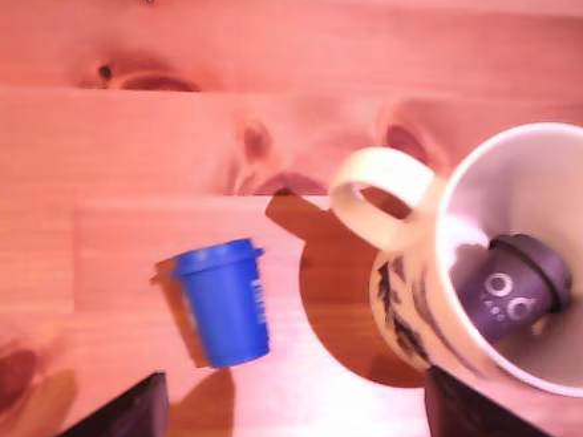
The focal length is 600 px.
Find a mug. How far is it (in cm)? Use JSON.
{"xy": [555, 183], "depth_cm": 21.2}
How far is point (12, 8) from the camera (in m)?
0.256
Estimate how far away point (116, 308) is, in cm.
23.3
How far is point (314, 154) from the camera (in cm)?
26.2
